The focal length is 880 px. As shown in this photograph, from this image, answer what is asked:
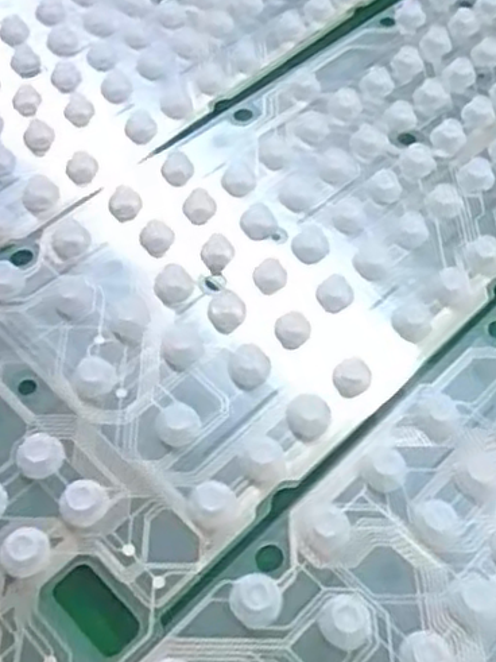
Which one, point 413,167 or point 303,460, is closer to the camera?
point 303,460

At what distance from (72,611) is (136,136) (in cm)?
16.5

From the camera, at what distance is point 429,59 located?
338 millimetres

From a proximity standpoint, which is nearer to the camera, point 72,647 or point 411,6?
point 72,647

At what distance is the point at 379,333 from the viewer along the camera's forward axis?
10.37 inches

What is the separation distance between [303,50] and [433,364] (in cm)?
14.9

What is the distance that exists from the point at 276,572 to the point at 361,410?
0.171ft

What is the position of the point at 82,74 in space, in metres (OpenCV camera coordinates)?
(-0.063, -0.098, 0.328)

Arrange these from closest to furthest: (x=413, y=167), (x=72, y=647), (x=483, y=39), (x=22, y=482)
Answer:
(x=72, y=647)
(x=22, y=482)
(x=413, y=167)
(x=483, y=39)

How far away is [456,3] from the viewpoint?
360mm

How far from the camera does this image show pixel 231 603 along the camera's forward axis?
215 millimetres

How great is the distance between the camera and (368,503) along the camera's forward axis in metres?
0.229

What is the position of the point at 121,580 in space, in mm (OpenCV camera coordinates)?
(-31, 61, 219)

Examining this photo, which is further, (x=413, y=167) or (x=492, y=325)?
(x=413, y=167)

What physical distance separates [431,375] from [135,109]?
0.488 ft

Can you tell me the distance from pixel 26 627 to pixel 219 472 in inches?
2.35

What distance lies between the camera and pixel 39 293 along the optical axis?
26.6 centimetres

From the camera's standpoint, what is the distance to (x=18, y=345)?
255 millimetres

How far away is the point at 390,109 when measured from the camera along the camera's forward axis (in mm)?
317

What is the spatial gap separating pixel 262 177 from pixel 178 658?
15.8cm

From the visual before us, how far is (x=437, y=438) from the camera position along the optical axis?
0.242 meters

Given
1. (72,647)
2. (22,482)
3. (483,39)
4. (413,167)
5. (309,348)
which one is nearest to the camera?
(72,647)

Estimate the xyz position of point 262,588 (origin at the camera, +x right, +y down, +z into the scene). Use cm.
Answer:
(0.3, 6.2, 21.6)
